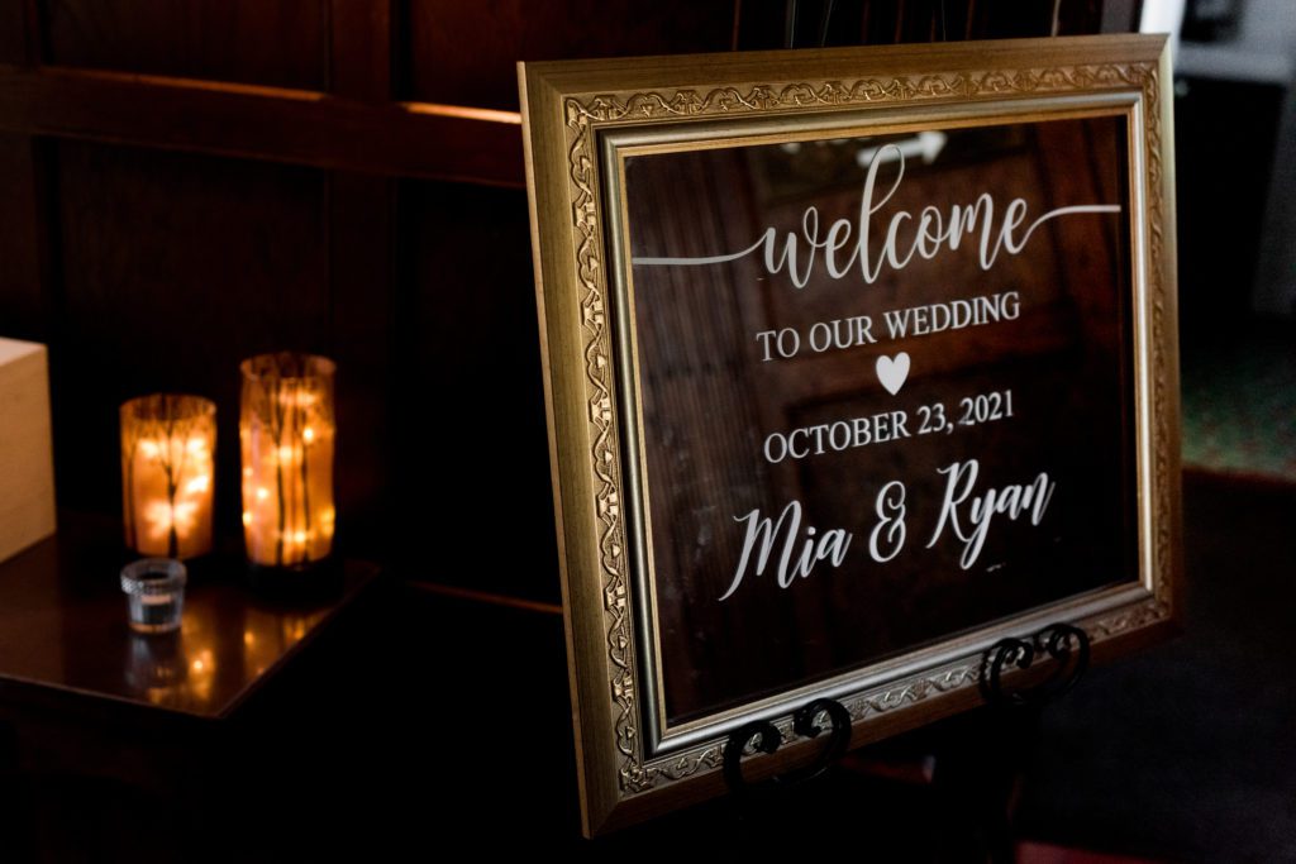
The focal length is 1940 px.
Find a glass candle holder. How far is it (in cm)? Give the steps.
Pixel: (287, 459)
Opposite edges: (287, 353), (287, 568)
Span in the image = 568 - 353 = 215 px
Physical span ≈ 20.5 cm
Depth = focal length · physical span / span in the image = 1940 · 20.5 / 215 = 185.0 cm
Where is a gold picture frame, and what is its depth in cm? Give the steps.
Pixel: (629, 411)
Opposite edges: (596, 831), (991, 42)
Span in the image = √((991 - 596)² + (831 - 42)²) = 882 px
Physical span ≈ 66.7 cm
Depth = focal length · physical span / span in the image = 1940 · 66.7 / 882 = 146.7 cm
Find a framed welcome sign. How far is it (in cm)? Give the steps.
Pixel: (846, 380)
Opposite edges: (632, 820), (1014, 43)
Span in the image = √((1014 - 632)² + (820 - 43)²) = 866 px
Physical span ≈ 67.9 cm
Depth = focal length · physical span / span in the image = 1940 · 67.9 / 866 = 152.1 cm
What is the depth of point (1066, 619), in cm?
163.9
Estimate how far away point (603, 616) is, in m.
1.428
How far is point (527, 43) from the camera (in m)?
1.817
